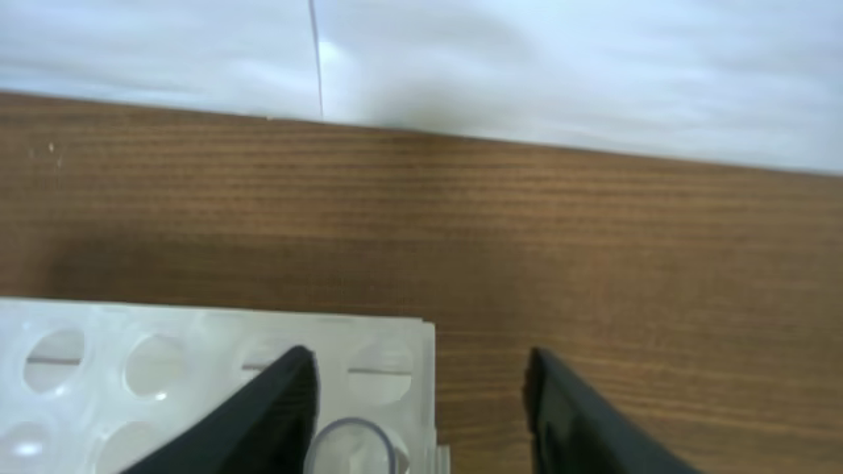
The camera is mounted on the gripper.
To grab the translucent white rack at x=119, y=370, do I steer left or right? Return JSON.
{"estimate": "left"}
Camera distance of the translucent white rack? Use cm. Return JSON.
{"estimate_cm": 11.5}
